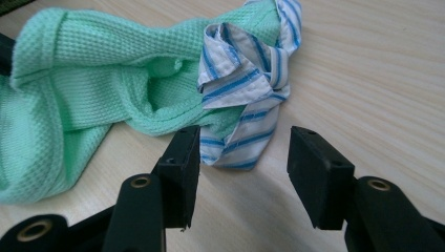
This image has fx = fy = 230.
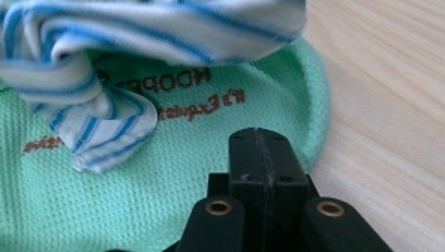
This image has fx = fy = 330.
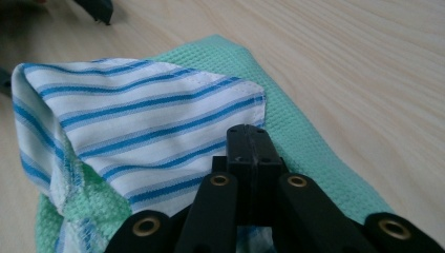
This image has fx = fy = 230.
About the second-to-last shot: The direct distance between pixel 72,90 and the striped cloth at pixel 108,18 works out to 0.8 in.
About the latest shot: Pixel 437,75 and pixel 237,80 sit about 4.9 in from each other.
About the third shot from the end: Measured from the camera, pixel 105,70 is 5.5 in away.
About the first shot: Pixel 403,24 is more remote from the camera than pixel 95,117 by 1.5 in.
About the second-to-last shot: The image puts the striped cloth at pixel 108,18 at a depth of 2.9 in.
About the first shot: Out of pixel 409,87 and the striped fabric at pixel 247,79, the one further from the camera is pixel 409,87.
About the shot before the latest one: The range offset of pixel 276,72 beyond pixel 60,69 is 1.9 in.
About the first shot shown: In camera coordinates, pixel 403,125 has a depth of 5.6 in.
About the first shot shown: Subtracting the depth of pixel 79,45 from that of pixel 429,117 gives 0.9 in.
